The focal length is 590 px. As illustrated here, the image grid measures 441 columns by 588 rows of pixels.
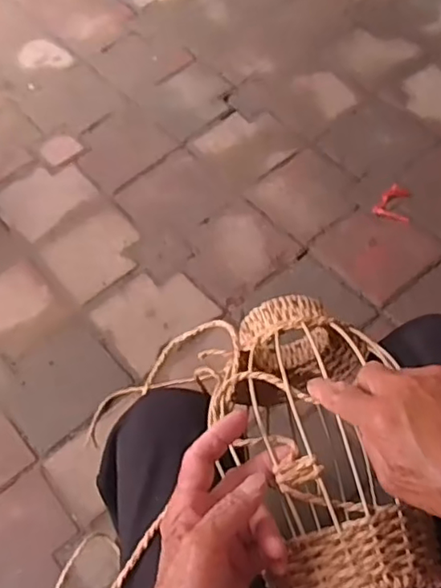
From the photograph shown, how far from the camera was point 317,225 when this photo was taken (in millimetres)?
1200

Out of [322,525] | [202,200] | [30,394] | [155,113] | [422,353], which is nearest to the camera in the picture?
[322,525]

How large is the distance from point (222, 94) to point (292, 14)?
331mm

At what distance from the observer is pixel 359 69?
1.431 meters

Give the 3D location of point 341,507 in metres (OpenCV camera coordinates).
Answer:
(0.083, 0.145, 0.385)

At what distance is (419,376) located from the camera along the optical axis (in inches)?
13.47

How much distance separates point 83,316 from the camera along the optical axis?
46.84 inches

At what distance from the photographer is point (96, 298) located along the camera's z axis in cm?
120.6

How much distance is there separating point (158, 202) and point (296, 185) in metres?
0.298

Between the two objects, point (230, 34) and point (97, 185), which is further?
point (230, 34)

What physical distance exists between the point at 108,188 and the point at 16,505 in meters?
0.685

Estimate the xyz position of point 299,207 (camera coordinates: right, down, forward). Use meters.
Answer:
(0.170, -0.176, 1.236)

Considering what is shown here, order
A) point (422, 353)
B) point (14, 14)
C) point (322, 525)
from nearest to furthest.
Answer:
1. point (322, 525)
2. point (422, 353)
3. point (14, 14)

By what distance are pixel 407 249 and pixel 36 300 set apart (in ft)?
2.416

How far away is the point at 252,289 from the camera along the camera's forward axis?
3.742 feet

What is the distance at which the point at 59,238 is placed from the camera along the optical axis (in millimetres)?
1314

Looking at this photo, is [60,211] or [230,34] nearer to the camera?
[60,211]

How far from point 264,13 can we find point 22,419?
1.182m

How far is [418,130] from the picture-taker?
1313 mm

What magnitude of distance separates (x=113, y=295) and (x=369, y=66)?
817 mm

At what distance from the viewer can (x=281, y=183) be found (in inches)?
50.64

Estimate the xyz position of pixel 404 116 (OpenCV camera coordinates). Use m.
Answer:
(0.424, -0.400, 1.335)
